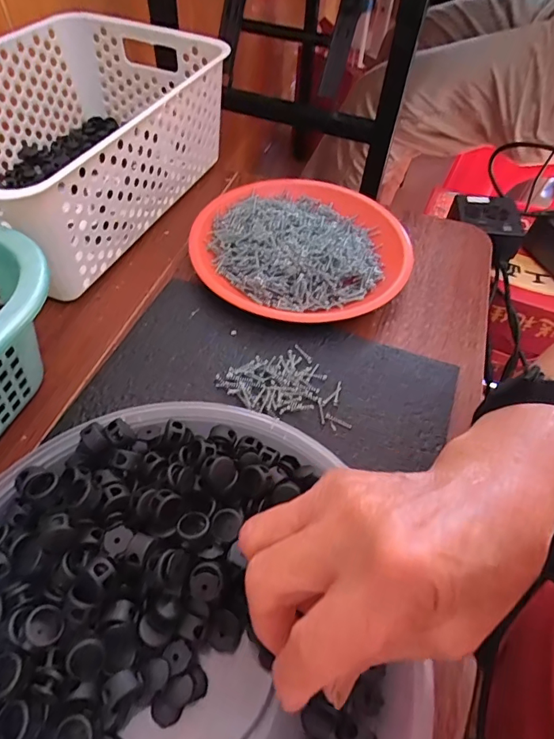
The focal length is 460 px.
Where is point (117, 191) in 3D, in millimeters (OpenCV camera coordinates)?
(-129, -145, 369)

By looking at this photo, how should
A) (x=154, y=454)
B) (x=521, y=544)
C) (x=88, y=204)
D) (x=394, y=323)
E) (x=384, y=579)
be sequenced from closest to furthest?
1. (x=384, y=579)
2. (x=521, y=544)
3. (x=154, y=454)
4. (x=88, y=204)
5. (x=394, y=323)

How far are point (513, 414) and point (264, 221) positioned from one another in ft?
0.905

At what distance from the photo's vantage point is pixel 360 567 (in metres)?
0.151

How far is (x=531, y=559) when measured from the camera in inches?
6.55

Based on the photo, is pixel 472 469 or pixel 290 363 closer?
pixel 472 469

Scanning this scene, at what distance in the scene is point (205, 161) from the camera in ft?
1.621

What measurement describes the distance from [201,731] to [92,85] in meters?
0.606

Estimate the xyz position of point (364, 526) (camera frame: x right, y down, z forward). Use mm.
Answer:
(30, 54, 157)

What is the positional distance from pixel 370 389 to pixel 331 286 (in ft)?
0.344

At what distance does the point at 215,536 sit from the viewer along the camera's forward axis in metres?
0.238

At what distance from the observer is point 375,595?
0.475 ft

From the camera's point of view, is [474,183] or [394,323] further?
[474,183]

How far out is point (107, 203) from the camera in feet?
1.190

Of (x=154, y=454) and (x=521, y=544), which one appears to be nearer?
(x=521, y=544)

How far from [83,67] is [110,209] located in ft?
0.846

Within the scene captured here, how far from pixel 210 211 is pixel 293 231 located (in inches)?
3.33

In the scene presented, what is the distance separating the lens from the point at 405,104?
772 millimetres

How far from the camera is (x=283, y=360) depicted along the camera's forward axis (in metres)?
0.347

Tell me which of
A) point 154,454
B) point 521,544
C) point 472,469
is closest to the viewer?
point 521,544

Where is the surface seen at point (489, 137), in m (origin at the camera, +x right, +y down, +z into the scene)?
(0.361, -0.395, 0.780)

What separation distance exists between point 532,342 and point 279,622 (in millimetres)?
515

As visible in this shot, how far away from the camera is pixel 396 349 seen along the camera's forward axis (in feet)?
1.208
